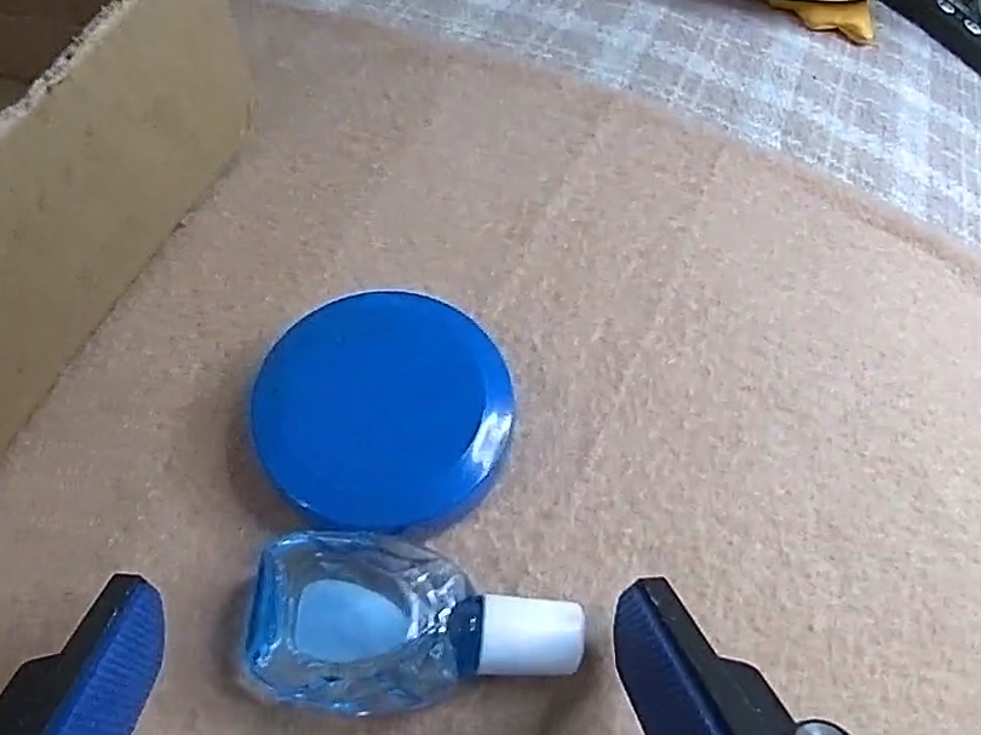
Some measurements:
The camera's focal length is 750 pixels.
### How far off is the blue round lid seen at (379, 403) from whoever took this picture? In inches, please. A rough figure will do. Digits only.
5

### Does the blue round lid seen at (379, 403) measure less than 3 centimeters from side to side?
No.

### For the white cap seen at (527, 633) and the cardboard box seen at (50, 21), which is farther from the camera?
cardboard box

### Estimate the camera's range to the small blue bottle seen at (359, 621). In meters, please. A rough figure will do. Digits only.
0.12

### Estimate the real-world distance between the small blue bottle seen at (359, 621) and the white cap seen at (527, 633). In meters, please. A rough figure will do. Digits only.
0.03

